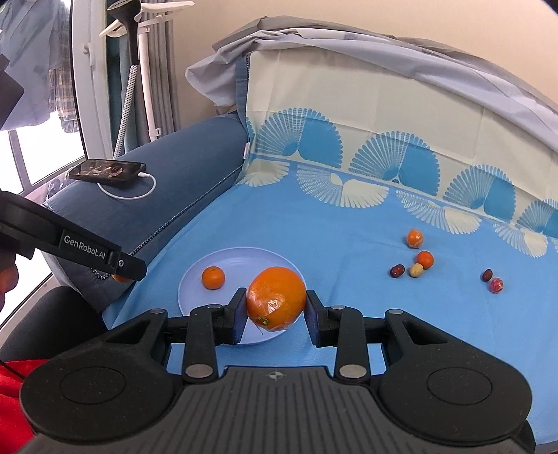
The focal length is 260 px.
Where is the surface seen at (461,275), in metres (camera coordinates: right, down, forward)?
(0.381, 0.084, 0.436)

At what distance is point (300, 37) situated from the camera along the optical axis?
1.955ft

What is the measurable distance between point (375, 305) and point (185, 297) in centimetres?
30.3

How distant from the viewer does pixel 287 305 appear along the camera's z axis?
0.124 meters

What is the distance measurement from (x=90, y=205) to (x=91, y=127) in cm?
87.0

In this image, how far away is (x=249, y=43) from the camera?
2.112 ft

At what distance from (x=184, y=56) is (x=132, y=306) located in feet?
3.487

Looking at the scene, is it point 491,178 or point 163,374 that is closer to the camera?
point 163,374

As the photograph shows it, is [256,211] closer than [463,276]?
No

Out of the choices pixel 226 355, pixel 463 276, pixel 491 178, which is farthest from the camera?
pixel 491 178

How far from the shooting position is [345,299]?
0.406 metres

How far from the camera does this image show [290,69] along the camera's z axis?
0.658 metres

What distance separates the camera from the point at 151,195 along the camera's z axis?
0.440m

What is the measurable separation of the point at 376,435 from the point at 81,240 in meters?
0.147

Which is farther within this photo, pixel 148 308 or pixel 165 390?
pixel 148 308

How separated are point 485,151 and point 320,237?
22.42 inches

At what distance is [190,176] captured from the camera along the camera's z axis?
549mm

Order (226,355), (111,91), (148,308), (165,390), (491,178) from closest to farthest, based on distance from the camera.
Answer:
1. (165,390)
2. (226,355)
3. (148,308)
4. (491,178)
5. (111,91)

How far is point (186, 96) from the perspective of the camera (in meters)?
1.009

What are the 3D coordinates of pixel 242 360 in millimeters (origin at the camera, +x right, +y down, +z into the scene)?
(-46, 166, 313)

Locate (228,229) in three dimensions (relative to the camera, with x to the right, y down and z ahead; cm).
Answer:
(-10.3, -1.0, 55.0)

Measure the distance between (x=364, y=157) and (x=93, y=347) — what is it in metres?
0.751

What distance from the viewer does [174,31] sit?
82.9 cm
